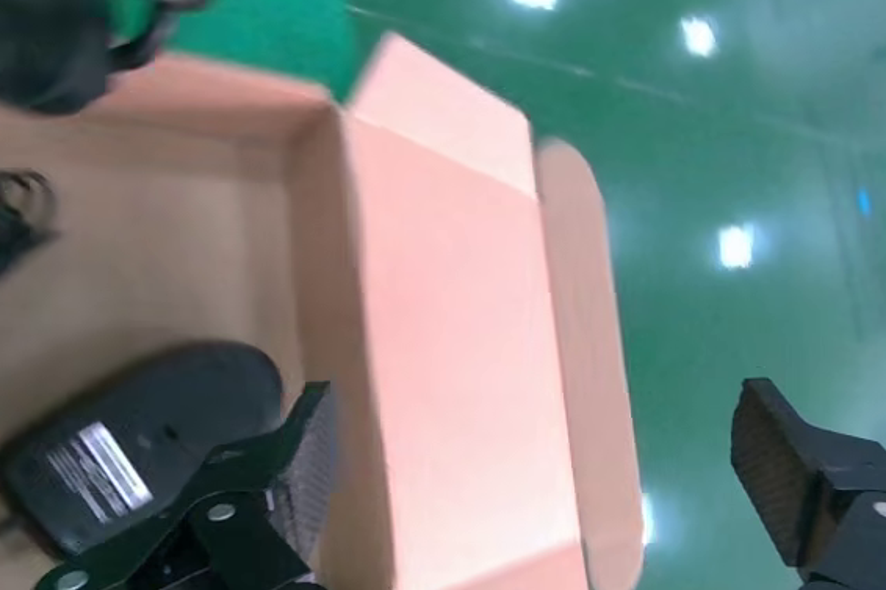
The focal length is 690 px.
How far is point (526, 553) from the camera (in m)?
0.369
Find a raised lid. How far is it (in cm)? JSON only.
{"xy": [456, 338], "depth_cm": 35.3}
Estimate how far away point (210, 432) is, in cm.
25.7
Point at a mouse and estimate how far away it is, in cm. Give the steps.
Position in the image: (133, 446)
Endpoints: (23, 512), (272, 362)
Apparent size = √((272 - 23)² + (512 - 362)²) = 291 px
Real size ≈ 9.9 cm
Depth = focal length × real size / apparent size = 690 × 9.9 / 291 = 23.5 cm
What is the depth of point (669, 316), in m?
0.511
